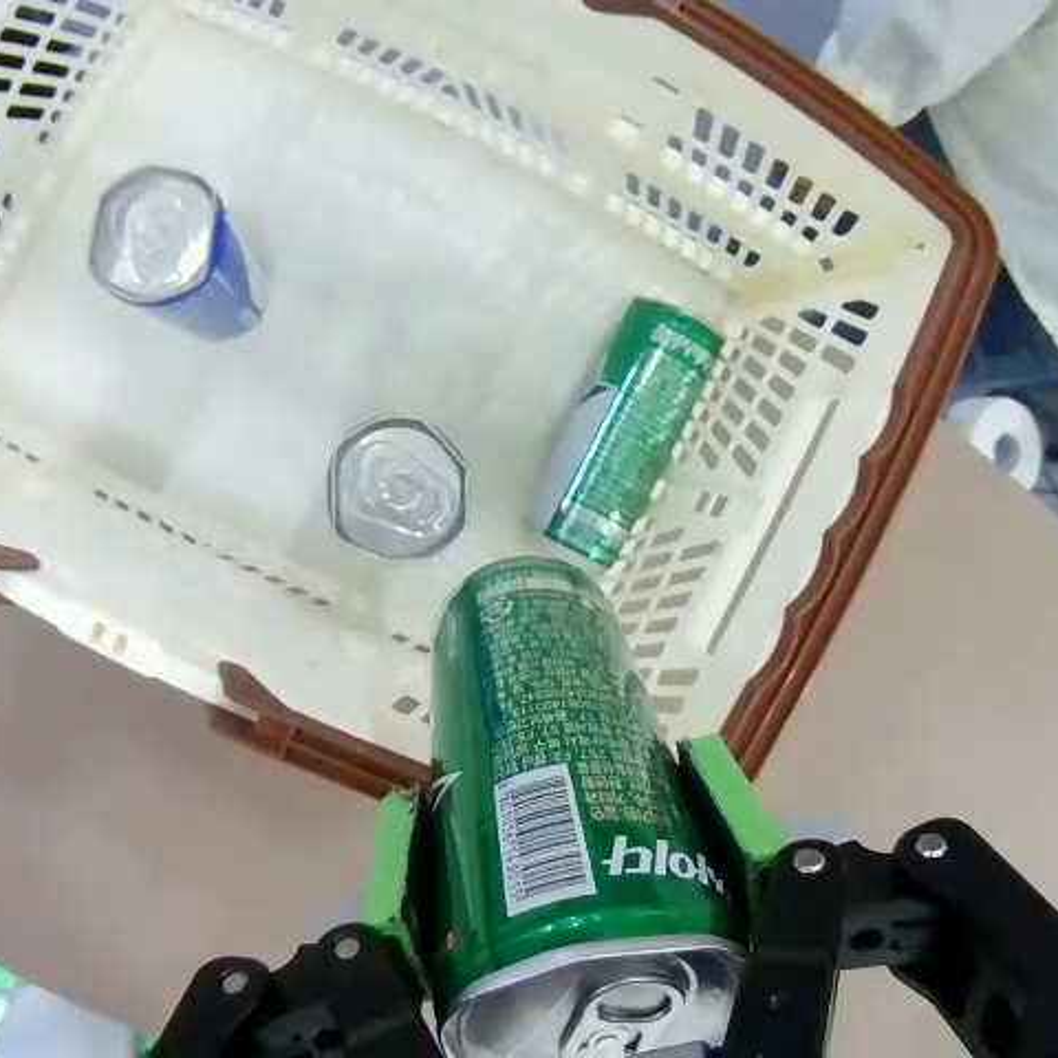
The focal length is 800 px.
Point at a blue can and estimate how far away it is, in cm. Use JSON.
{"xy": [175, 247], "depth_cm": 24.5}
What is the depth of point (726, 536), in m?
0.312
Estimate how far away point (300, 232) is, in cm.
36.3
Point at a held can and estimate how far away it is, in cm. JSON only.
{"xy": [549, 772], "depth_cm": 12.0}
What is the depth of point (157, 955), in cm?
44.5
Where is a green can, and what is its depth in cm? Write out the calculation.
Position in the image: (631, 430)
Opposite edges: (566, 548), (683, 313)
Size in the image = sqrt((683 - 566)^2 + (548 - 313)^2) = 263 px
True size: about 13.1 cm
Distance from the camera = focal length * true size / size in the image = 800 * 13.1 / 263 = 39.8 cm
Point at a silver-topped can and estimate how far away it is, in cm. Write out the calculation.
Position in the image: (400, 488)
Opposite edges: (396, 419), (396, 558)
Size in the image = 558 - 419 = 139 px
True size: about 5.3 cm
Distance from the camera = focal length * true size / size in the image = 800 * 5.3 / 139 = 30.5 cm
